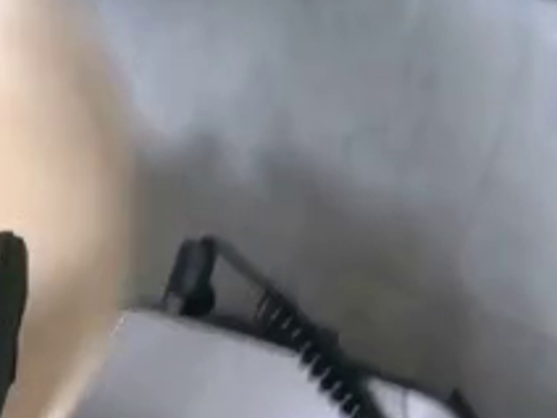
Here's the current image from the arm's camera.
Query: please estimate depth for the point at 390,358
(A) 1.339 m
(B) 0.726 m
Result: (B)
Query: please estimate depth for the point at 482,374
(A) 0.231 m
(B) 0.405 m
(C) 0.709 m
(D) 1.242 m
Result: (C)
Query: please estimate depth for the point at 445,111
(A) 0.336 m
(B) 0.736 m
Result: (B)
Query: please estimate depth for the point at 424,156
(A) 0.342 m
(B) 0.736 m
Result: (B)
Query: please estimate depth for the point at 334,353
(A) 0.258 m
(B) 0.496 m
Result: (B)
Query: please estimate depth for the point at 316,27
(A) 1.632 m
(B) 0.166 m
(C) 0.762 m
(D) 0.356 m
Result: (C)
